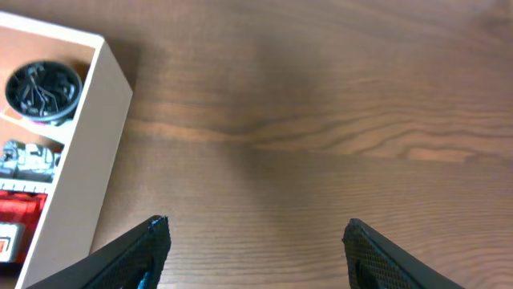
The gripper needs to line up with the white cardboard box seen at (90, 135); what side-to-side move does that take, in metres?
left: 0.132 m
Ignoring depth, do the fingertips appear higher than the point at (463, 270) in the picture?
yes
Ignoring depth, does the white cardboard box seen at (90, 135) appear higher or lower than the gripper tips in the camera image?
higher
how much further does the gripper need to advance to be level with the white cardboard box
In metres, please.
0.118 m
